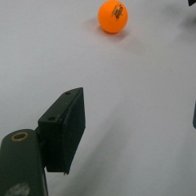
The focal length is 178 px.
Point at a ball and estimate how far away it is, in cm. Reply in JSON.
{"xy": [112, 15], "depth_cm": 21.7}
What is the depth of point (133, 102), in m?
0.182
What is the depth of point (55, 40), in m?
0.214
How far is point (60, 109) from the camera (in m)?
0.077
